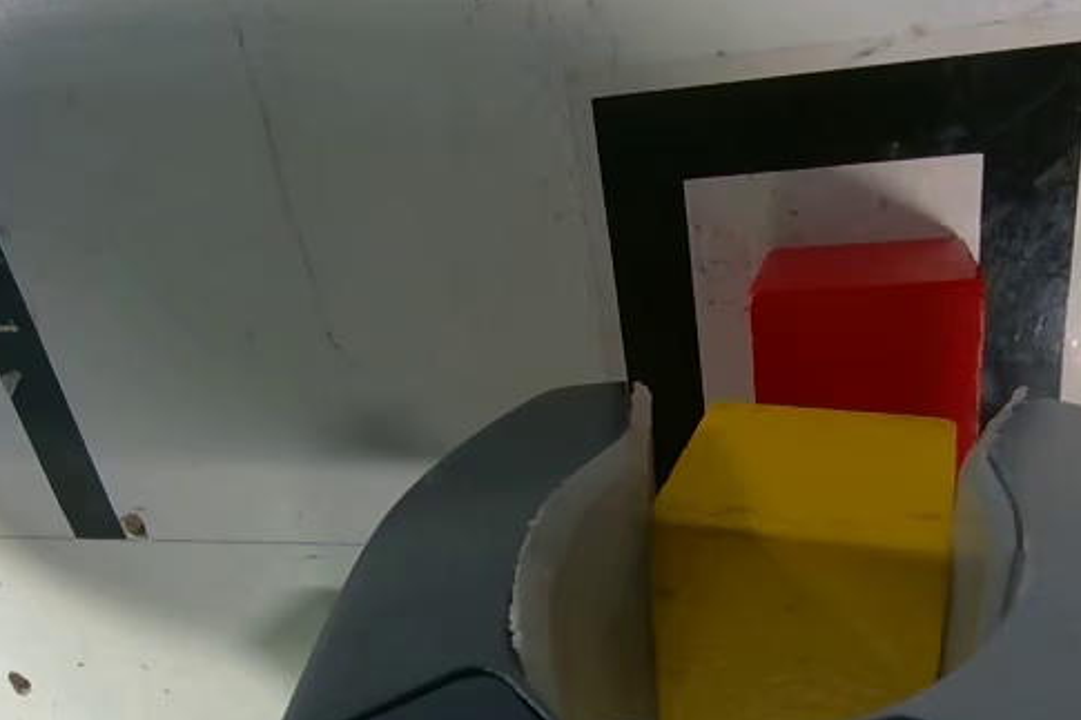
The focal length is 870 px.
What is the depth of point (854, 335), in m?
0.155
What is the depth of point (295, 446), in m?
0.242
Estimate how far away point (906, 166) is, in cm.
17.7
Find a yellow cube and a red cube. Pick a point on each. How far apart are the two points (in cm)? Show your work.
Yellow cube: at (801, 567), depth ≈ 11.3 cm
Red cube: at (868, 331), depth ≈ 15.5 cm
Gap in the image plane ≈ 4.2 cm
Depth gap = 15.5 - 11.3 = 4.2 cm
Straight-line distance = √(gap in the image plane² + depth gap²) = √(4.2² + 4.2²) = 5.9 cm
